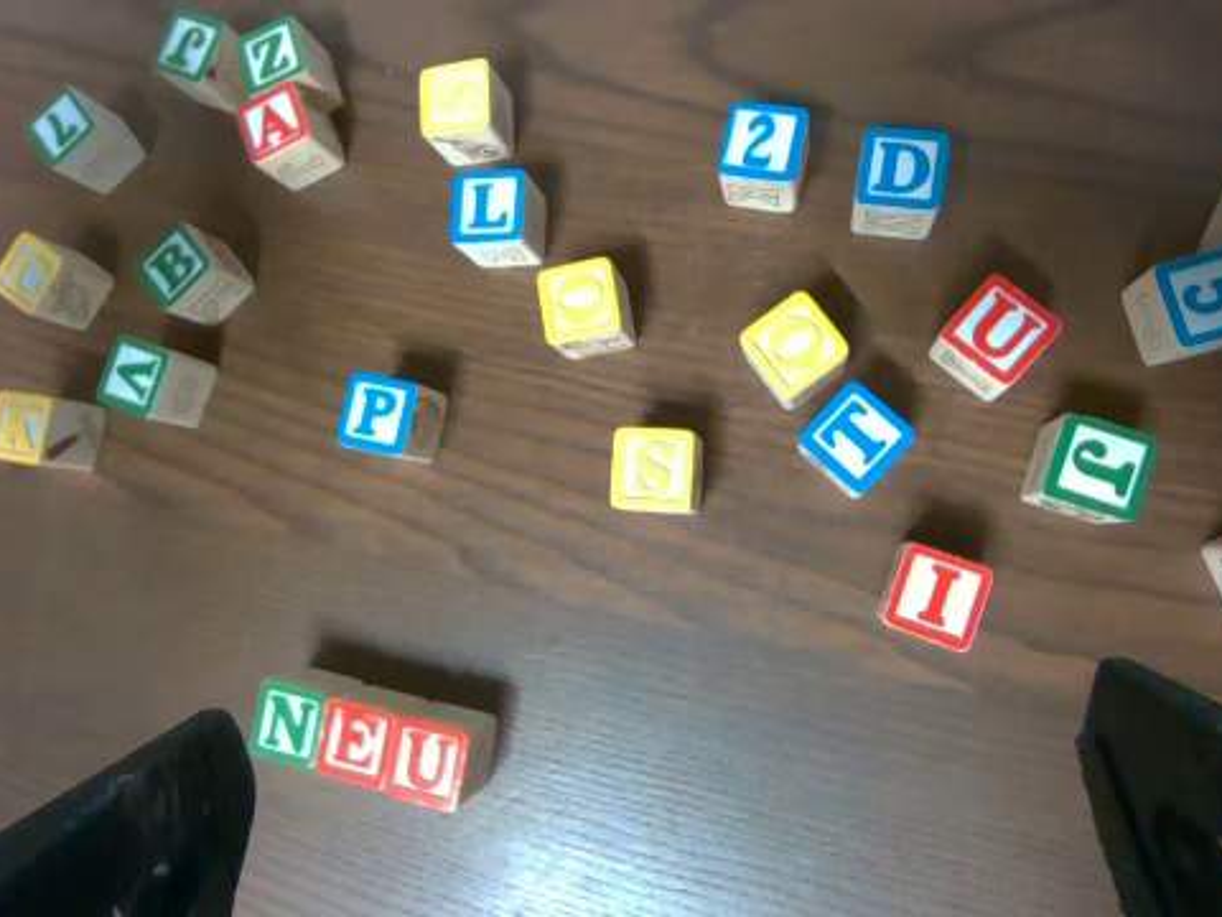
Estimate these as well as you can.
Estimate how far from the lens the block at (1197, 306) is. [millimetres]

272 mm

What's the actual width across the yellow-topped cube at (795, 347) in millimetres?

32 mm

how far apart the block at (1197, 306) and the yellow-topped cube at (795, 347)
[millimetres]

132 mm

